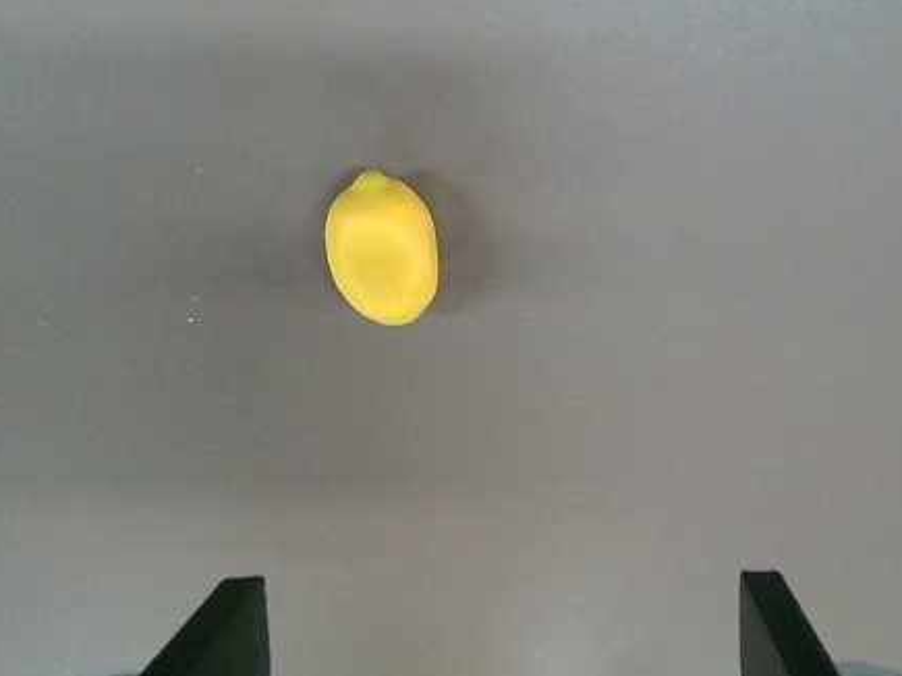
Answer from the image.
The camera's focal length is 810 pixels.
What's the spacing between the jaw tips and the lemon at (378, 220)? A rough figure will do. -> 0.30 metres
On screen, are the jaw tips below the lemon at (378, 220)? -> yes
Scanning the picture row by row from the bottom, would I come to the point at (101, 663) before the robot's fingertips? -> yes
